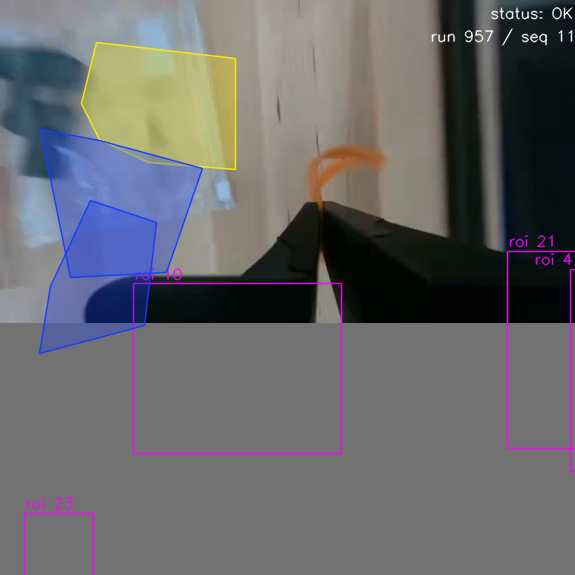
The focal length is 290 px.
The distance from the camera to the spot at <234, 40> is 8 inches.
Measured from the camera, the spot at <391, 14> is 8 inches away.
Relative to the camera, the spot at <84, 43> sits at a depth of 8 inches.
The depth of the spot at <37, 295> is 9 inches.
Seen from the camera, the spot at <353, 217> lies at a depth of 3 inches.
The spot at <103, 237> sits 9 inches from the camera.
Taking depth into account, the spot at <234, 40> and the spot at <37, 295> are 10 inches apart.
